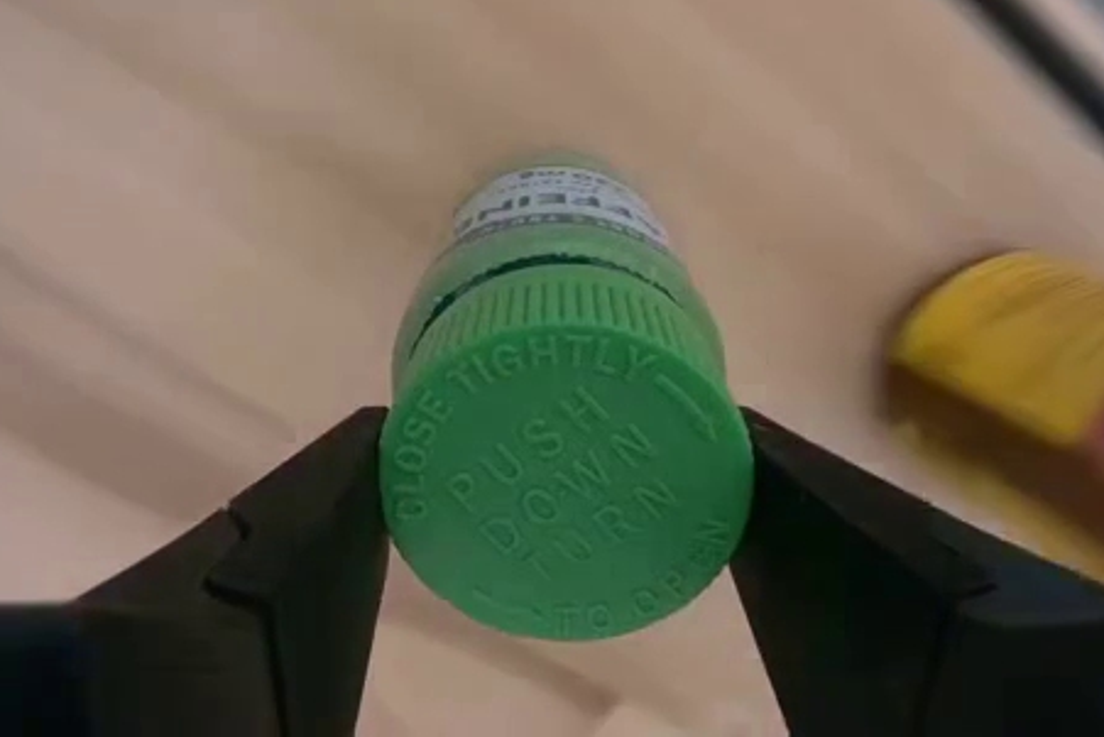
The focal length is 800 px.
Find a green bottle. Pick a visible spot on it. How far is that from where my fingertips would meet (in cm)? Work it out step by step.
Where the fingertips would meet: pixel (559, 439), depth ≈ 10.9 cm
Green bottle: pixel (566, 476), depth ≈ 8.8 cm
Forward = object depth - fingertip depth = 8.8 - 10.9 = -2.1 cm
Right of the fingertips ≈ -0.1 cm
Down from the fingertips ≈ 0.1 cm
Total distance = sqrt(forward^2 + right^2 + down^2) = sqrt((-2.1)^2 + (-0.1)^2 + 0.1^2) = 2.1 cm
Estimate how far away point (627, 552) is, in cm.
9.1
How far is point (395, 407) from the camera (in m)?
0.088
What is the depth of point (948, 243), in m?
0.224
